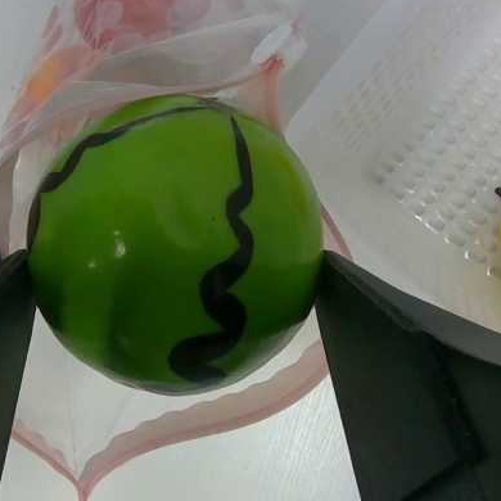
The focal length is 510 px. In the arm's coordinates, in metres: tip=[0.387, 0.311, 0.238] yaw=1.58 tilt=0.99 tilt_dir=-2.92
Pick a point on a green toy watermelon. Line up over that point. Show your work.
Green toy watermelon: at (176, 244)
Spot straight below the gripper: (175, 263)
Error right in the image: about 0.014 m
Error up in the image: about 0.006 m
Image right, in the arm's axes = (cos(yaw), sin(yaw)) = (cos(1.58), sin(1.58)) = (-0.009, 1.000)
Image up, in the arm's axes = (-sin(yaw), cos(yaw)) = (-1.000, -0.009)
Move = error right * image right + error up * image up = 0.014 * (-0.009, 1.000) + 0.006 * (-1.000, -0.009) = (-0.006, 0.014) m
Target = tip + move = (0.387, 0.311) + (-0.006, 0.014) = (0.381, 0.325) m
Distance to move = sqrt((-0.006)^2 + 0.014^2) = 0.015 m
Already lined up (within 0.02 m)? 0.015 < 0.02, so yes
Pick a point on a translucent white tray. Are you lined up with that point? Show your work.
Translucent white tray: at (459, 77)
Spot straight below the gripper: (175, 263)
Error right in the image: about 0.123 m
Error up in the image: about 0.112 m
Image right, in the arm's axes = (cos(yaw), sin(yaw)) = (cos(1.58), sin(1.58)) = (-0.009, 1.000)
Image up, in the arm's axes = (-sin(yaw), cos(yaw)) = (-1.000, -0.009)
Move = error right * image right + error up * image up = 0.123 * (-0.009, 1.000) + 0.112 * (-1.000, -0.009) = (-0.113, 0.122) m
Target = tip + move = (0.387, 0.311) + (-0.113, 0.122) = (0.274, 0.433) m
Distance to move = sqrt((-0.113)^2 + 0.122^2) = 0.166 m
Lined up (within 0.02 m)? 0.166 >= 0.02, so no
